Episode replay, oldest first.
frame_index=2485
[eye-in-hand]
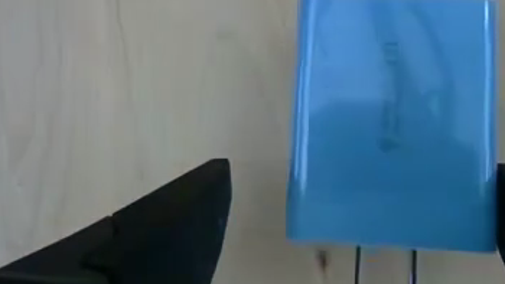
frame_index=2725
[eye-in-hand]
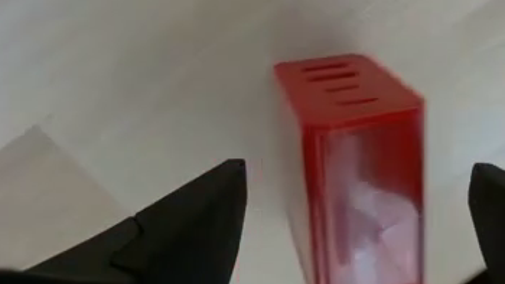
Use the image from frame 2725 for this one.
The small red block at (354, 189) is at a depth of 10.0 centimeters.
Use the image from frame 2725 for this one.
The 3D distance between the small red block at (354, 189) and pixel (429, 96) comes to 6.0 centimeters.
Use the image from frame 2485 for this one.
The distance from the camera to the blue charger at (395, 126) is 9.4 centimeters.
